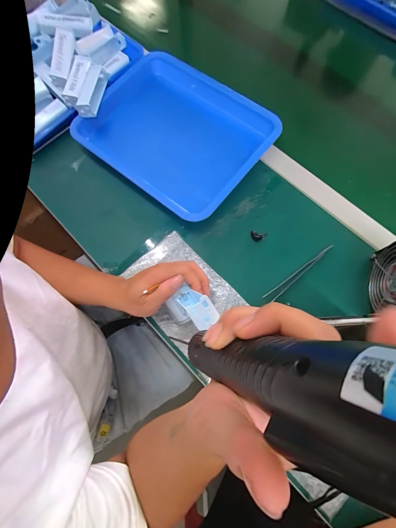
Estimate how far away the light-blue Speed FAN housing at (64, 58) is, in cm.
49.9
